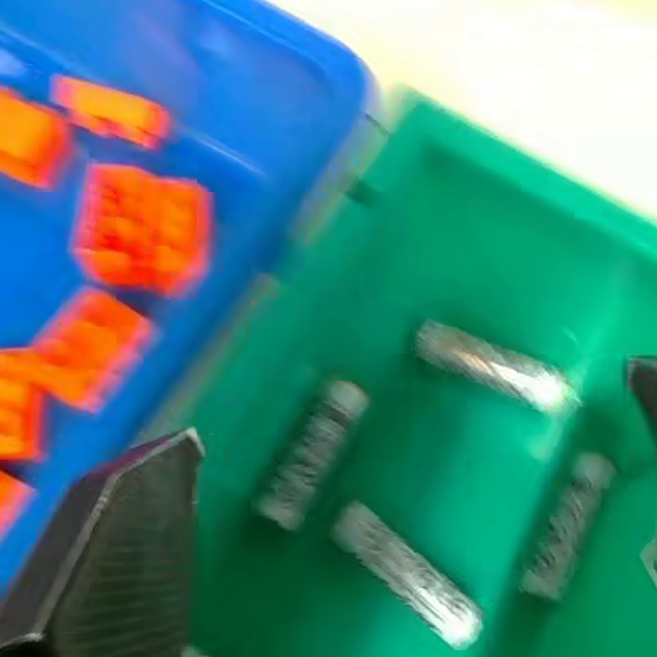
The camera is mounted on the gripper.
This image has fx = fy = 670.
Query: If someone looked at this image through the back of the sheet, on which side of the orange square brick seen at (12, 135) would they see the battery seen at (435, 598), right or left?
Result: Left
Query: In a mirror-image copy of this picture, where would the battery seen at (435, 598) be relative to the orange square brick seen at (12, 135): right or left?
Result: Left
